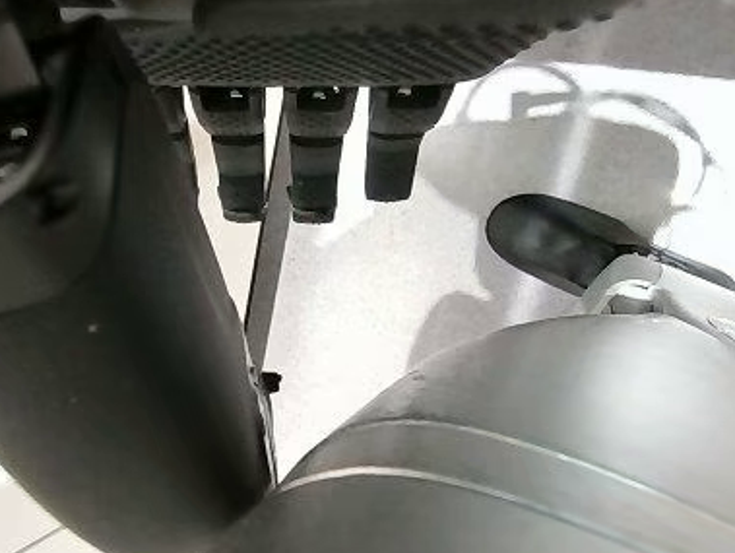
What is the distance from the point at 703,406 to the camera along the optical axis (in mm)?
136

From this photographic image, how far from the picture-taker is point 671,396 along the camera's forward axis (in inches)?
5.14

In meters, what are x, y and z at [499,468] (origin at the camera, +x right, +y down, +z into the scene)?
(0.017, 0.025, 0.080)

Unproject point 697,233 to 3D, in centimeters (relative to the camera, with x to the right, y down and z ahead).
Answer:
(29.3, -3.6, 60.0)

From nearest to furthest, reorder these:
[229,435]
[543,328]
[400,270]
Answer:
[229,435] → [543,328] → [400,270]

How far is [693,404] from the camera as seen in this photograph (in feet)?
0.439

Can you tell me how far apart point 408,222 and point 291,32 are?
1.996 ft

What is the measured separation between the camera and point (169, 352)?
60 millimetres

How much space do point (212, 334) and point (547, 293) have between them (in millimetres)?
614

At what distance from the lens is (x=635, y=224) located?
23.99 inches

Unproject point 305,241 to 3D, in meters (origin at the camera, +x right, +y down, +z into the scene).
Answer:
(-0.077, -0.042, 0.713)

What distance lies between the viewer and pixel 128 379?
5.7cm

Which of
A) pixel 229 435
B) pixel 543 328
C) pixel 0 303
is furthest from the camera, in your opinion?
pixel 543 328

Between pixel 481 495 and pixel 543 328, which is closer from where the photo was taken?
pixel 481 495

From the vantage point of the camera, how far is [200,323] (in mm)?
64

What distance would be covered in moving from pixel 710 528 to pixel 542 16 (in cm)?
6.8

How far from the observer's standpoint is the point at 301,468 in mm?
85

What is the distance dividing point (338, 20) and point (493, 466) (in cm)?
5.8

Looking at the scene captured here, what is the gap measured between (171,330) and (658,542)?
0.208 feet

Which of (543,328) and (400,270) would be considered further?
(400,270)

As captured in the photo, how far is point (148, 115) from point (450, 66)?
4.6 cm

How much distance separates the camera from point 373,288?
2.336ft

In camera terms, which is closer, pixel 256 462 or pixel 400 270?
pixel 256 462
